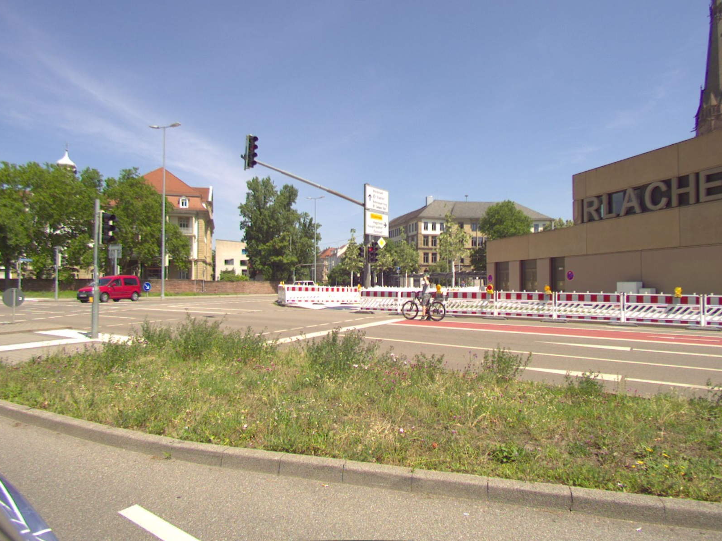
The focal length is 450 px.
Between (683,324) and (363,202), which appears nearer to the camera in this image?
(683,324)

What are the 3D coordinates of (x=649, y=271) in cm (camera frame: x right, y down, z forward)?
(1394, 3, 2169)

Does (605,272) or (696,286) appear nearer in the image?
(696,286)

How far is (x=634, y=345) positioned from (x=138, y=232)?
6954 centimetres

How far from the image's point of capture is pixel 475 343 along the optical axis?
10.7m

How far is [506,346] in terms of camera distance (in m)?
10.2

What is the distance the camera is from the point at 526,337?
11.6m

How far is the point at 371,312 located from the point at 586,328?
944cm

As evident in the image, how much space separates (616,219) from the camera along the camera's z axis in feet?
77.2

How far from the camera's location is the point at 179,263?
239 ft

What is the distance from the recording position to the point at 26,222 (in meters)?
53.7

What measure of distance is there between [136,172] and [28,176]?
1351cm

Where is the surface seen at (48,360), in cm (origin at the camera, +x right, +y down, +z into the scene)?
(-530, 150, 767)

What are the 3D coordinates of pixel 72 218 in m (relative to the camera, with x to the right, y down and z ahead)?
(-41.29, -7.22, 64.66)

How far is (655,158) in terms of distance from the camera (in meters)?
21.4

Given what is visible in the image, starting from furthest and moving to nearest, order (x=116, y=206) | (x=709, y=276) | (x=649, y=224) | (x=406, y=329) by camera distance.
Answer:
(x=116, y=206) → (x=649, y=224) → (x=709, y=276) → (x=406, y=329)

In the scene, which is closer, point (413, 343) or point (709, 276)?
point (413, 343)

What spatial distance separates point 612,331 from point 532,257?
17.7 m

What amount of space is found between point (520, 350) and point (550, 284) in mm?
20527

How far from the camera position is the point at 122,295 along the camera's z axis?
30.9 meters

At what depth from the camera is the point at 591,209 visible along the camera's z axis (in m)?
25.1

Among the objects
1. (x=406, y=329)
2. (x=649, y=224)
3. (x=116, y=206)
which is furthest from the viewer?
(x=116, y=206)

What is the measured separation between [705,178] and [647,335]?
11.8 m
